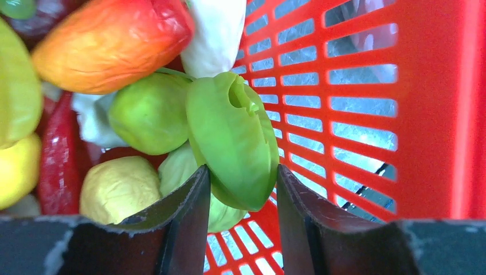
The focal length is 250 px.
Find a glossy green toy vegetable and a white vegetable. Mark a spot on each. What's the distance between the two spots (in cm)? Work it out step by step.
Glossy green toy vegetable: pixel (231, 136), depth ≈ 13.4 cm
White vegetable: pixel (208, 57), depth ≈ 19.7 cm
Difference across the image ≈ 6.7 cm
Depth difference = 19.7 - 13.4 = 6.3 cm
Total distance = √(difference across the image² + depth difference²) = √(6.7² + 6.3²) = 9.2 cm
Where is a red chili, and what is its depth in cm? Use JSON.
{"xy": [61, 177], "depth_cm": 21.4}
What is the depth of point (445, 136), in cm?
9.1
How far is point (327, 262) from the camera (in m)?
0.06
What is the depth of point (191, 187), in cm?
10.5
